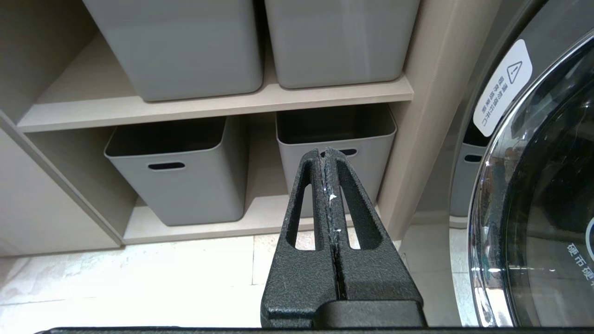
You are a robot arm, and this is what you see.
approx. length of the sticker at 510,78:
9.3cm.
Euclidean the washing machine at 522,188–the sticker at 510,78:
12.3cm.
sensor-to-washing machine distance:
32.8cm.
